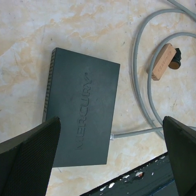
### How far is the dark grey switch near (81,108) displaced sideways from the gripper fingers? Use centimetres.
left 4.4

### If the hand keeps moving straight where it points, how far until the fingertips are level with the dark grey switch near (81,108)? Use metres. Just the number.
0.068

